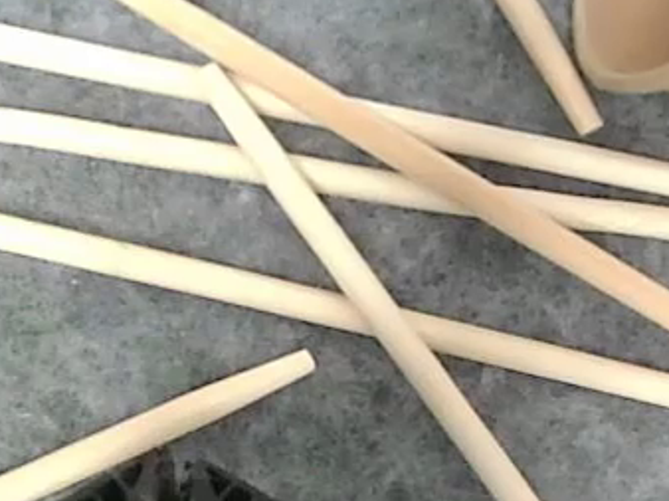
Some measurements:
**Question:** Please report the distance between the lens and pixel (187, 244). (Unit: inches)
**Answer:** 6.0 in

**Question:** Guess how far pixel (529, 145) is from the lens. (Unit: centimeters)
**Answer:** 16.6 cm

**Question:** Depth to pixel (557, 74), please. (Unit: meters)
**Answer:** 0.170 m

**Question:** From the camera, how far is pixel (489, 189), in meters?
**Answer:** 0.159 m

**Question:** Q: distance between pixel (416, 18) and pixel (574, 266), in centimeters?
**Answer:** 5.2 cm

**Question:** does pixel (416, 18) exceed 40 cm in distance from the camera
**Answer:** nope

